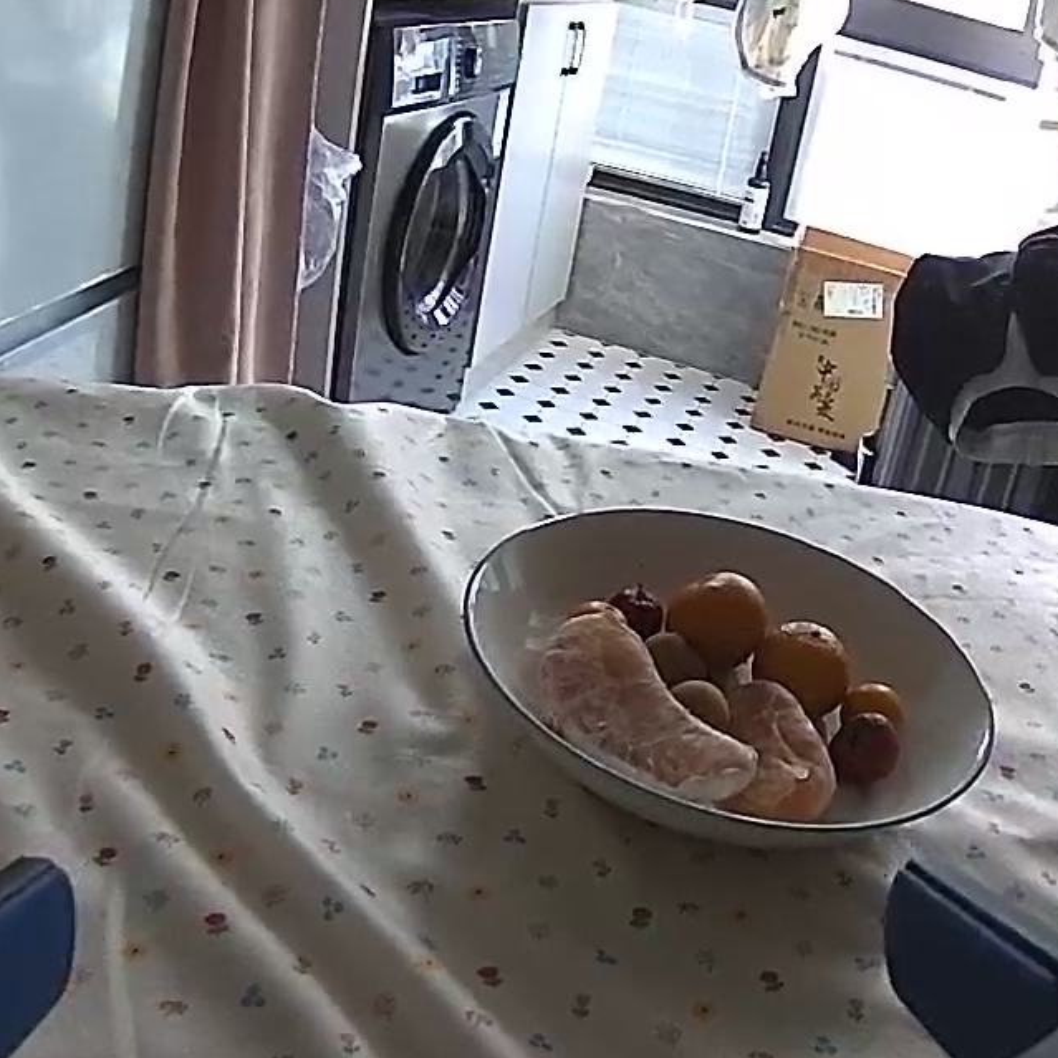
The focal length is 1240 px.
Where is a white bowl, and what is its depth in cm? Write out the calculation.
Position in the image: (542, 572)
Opposite edges: (464, 600), (984, 762)
Span in pixels = √((984 − 464)² + (762 − 600)²) = 545 px
Real span ≈ 20.3 cm
Depth = focal length × real span / span in pixels = 1240 × 20.3 / 545 = 46.2 cm
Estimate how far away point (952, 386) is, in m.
1.341
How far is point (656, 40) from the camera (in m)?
2.803
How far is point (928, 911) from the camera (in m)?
0.126
